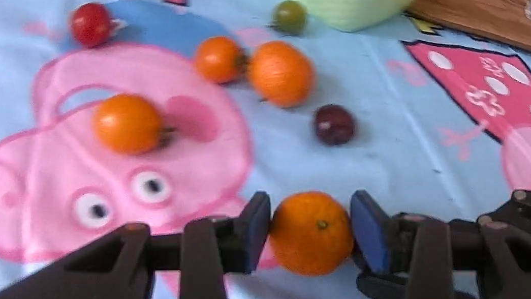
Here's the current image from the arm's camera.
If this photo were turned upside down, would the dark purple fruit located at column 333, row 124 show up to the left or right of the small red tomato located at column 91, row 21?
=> Left.
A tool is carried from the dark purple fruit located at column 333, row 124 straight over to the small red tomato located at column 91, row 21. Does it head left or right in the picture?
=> Left.
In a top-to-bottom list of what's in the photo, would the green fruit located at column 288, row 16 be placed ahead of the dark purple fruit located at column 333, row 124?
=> Yes.
